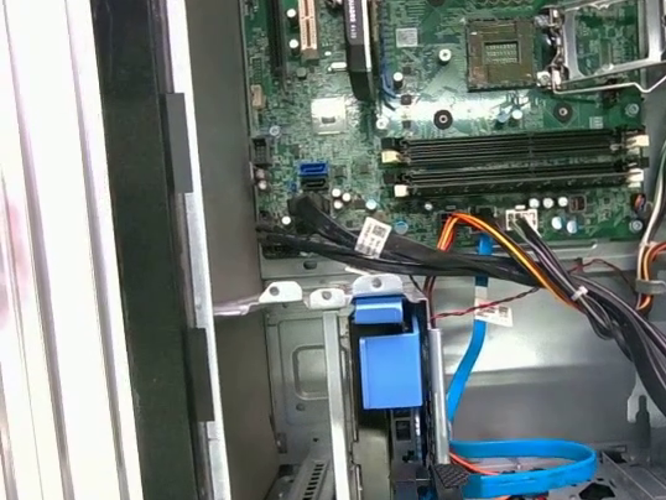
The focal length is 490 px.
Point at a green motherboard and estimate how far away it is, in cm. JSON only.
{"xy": [461, 130], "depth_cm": 30.9}
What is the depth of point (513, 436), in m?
0.342
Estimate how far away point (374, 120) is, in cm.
30.8
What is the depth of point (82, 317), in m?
0.156
